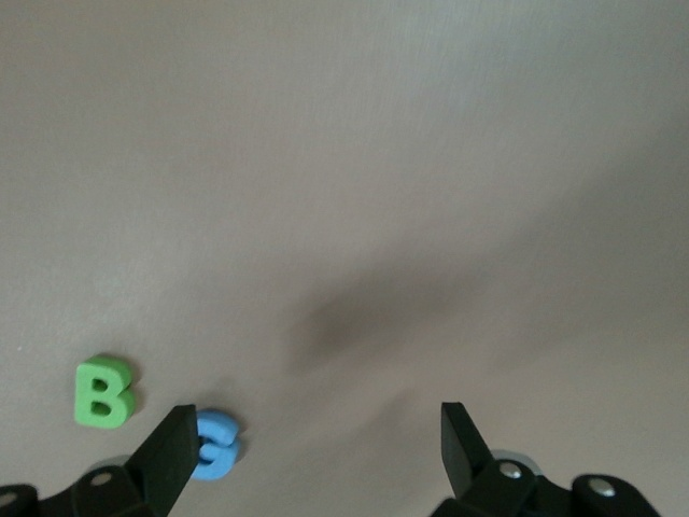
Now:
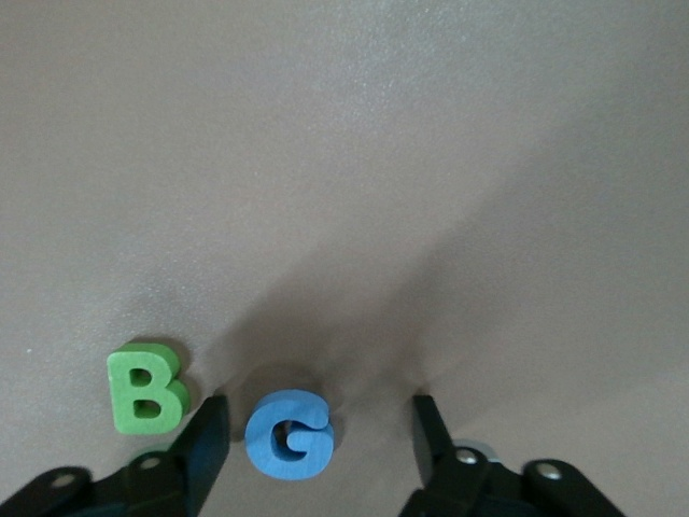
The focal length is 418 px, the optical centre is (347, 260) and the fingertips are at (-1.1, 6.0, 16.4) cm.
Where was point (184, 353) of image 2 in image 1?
[136, 370]
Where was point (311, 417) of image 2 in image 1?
[221, 435]
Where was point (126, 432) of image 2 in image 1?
[82, 422]
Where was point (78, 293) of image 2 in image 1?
[63, 313]
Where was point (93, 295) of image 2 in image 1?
[74, 316]
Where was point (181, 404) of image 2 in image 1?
[126, 409]
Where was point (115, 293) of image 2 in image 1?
[91, 318]
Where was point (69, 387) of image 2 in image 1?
[44, 381]
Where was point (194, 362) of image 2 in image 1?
[142, 378]
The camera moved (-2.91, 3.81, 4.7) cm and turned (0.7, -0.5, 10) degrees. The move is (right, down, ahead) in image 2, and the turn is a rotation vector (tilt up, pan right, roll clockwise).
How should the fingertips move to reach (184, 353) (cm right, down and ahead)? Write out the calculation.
Same point in image 1: (136, 370)
Lens distortion: small
Without the rotation = (136, 370) rotated by (-0.7, 0.5, -10) degrees = (162, 410)
Disparity in y = 410 - 353 = 57 px
Pixels from centre = 410 - 260 = 150 px
Depth = (focal length * move down - pixels from centre * move ahead) / disparity = (418 * 3.81 - 150 * 4.7) / 57 = (1592.58 - 705) / 57 = 887.58 / 57 = 15.6 cm
Right of the camera = (x - centre x) * depth / focal length = (184 - 347) * 15.6 / 418 = -6.1 cm
Down from the camera = (y - centre y) * depth / focal length = (353 - 260) * 15.6 / 418 = 3.5 cm
From the fingertips = (right, down, depth) - fingertips = (-6.1, 3.5, 15.6) - (-1.1, 6.0, 16.4) = (-5.0, -2.5, -0.8) cm
Would the fingertips close on that exact spot? no
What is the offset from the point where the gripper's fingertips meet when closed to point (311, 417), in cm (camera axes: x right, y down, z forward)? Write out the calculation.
Same point in image 1: (221, 435)
Lens distortion: small
Without the rotation = (221, 435) rotated by (-0.7, 0.5, -10) degrees = (257, 460)
Disparity in x = 257 - 311 = -54 px
Pixels from centre = 257 - 347 = -90 px
Depth = (focal length * move right - pixels from centre * move ahead) / disparity = (418 * (-2.91) - (-90) * 4.7) / (-54) = (-1216.38 - (-423)) / (-54) = -793.38 / (-54) = 14.7 cm
Right of the camera = (x - centre x) * depth / focal length = (311 - 347) * 14.7 / 418 = -1.3 cm
Down from the camera = (y - centre y) * depth / focal length = (417 - 260) * 14.7 / 418 = 5.5 cm
From the fingertips = (right, down, depth) - fingertips = (-1.3, 5.5, 14.7) - (-1.1, 6.0, 16.4) = (-0.2, -0.5, -1.7) cm
Would the fingertips close on that exact spot? yes
